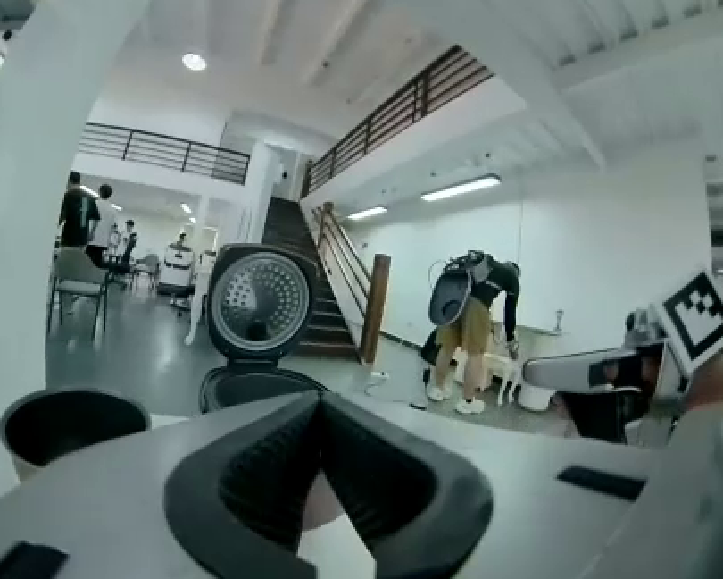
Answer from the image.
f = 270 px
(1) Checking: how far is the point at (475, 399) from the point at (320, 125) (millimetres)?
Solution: Best guess: 6060 millimetres.
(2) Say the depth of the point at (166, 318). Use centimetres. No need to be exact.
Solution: 293 centimetres from the camera.
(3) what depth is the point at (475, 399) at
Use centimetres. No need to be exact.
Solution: Its depth is about 238 centimetres.
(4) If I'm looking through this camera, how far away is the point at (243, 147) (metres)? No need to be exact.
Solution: Maybe 5.17 metres.
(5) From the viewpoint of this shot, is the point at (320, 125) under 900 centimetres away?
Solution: yes
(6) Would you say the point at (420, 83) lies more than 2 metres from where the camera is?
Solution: yes
